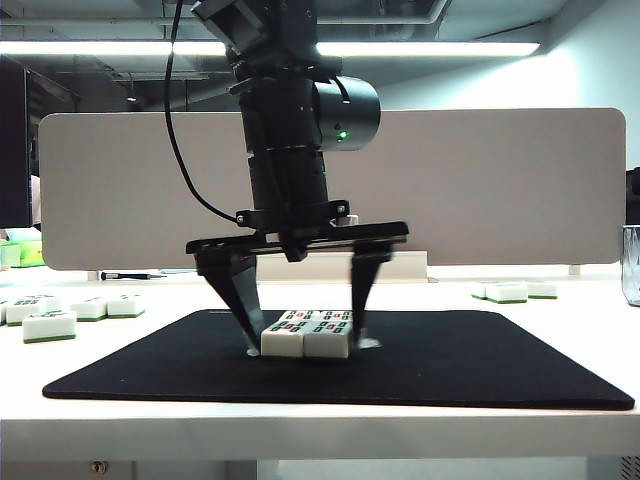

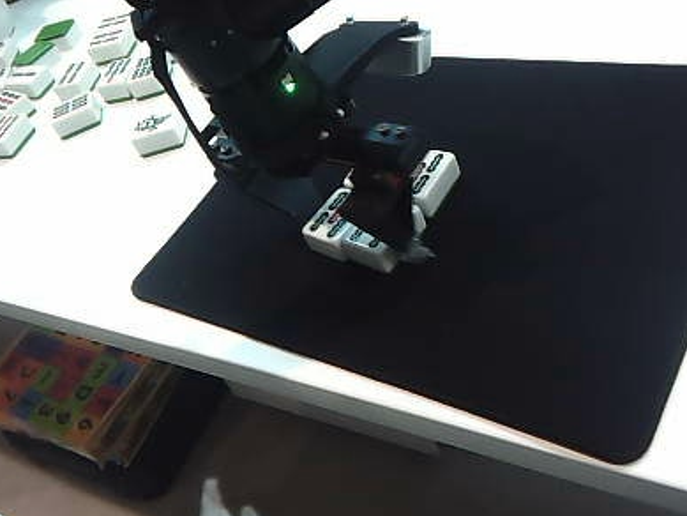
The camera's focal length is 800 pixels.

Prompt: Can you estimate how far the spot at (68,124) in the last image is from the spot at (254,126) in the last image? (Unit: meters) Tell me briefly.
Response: About 0.409 meters.

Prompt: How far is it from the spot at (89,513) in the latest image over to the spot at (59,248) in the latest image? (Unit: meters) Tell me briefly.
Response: About 0.944 meters, straight-line.

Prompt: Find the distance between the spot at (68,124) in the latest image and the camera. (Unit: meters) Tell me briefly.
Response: Approximately 0.763 meters.

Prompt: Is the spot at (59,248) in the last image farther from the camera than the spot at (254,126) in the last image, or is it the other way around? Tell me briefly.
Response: I think the spot at (59,248) in the last image.

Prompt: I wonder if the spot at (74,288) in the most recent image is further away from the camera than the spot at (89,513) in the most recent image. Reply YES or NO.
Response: NO

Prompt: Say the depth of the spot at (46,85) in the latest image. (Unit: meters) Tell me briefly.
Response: Depth: 0.860 meters.

